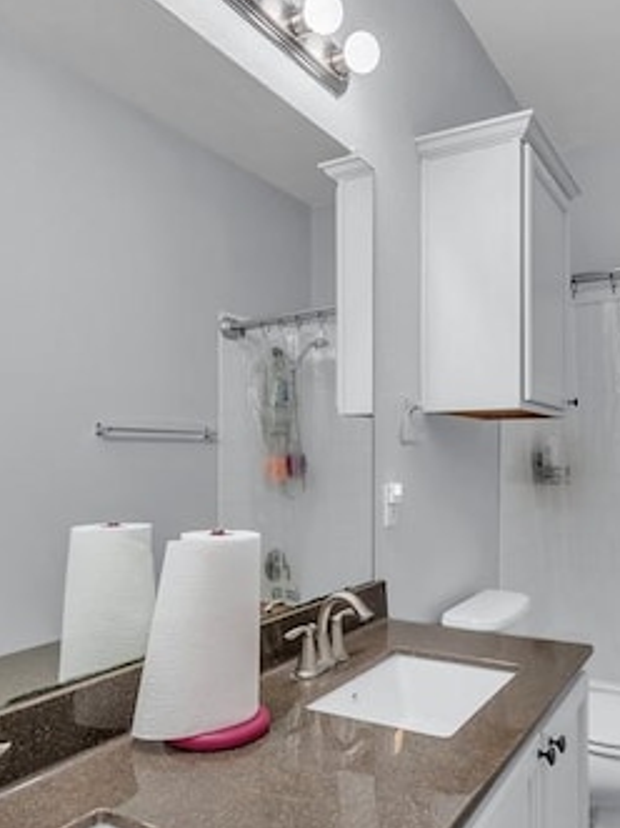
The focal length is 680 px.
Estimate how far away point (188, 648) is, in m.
0.98
